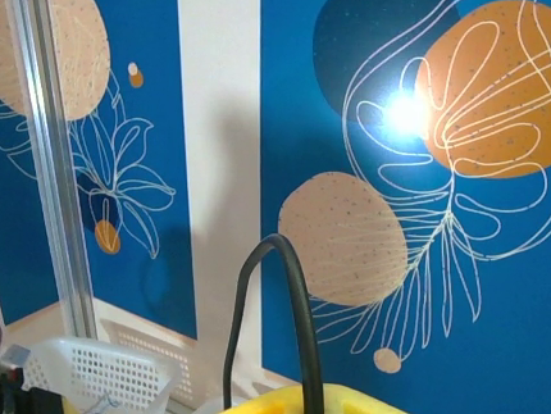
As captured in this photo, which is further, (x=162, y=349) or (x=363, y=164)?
(x=162, y=349)

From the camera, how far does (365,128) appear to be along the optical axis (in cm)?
53.6

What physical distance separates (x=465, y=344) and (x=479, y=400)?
0.071m

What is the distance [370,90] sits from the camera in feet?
1.713

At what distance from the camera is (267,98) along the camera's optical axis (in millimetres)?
597

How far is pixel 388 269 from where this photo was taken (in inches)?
22.30

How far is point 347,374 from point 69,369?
47.9 centimetres

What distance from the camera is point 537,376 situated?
1.635 feet

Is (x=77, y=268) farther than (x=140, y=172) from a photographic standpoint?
Yes

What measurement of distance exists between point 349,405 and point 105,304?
35.52 inches

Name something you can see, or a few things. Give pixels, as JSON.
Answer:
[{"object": "thin black cable", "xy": [299, 291]}]

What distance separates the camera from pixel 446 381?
1.844 feet

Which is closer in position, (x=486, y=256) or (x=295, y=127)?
(x=486, y=256)

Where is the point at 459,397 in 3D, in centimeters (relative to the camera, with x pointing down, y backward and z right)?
(22.1, -55.8, 21.3)

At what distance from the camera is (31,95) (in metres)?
0.792

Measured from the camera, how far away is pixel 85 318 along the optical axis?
3.070 feet

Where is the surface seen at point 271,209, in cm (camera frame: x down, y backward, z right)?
(0.4, -63.9, -0.5)

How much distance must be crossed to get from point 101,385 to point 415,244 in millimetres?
579
